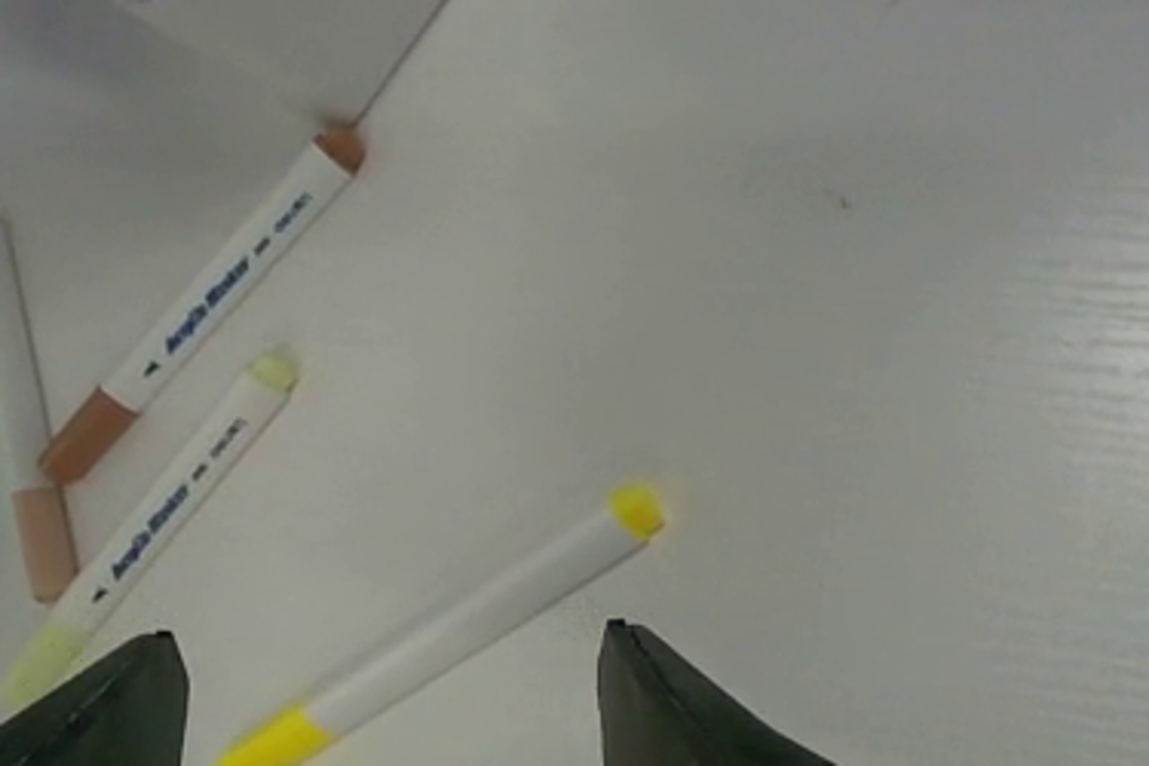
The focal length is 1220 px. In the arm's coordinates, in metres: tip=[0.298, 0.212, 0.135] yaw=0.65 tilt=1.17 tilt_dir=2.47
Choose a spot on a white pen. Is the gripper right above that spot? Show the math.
White pen: at (258, 396)
Where the gripper would land: (687, 699)
Error right in the image ~ -0.098 m
Error up in the image ~ 0.076 m
Image right, in the arm's axes = (cos(yaw), sin(yaw)) = (cos(0.65), sin(0.65)) = (0.796, 0.605)
Image up, in the arm's axes = (-sin(yaw), cos(yaw)) = (-0.605, 0.796)
Move = error right * image right + error up * image up = -0.098 * (0.796, 0.605) + 0.076 * (-0.605, 0.796) = (-0.124, 0.001) m
Target = tip + move = (0.298, 0.212) + (-0.124, 0.001) = (0.174, 0.213) m
Distance to move = sqrt((-0.124)**2 + 0.001**2) = 0.124 m
Lined up (within 0.02 m)? 0.124 >= 0.02, so no
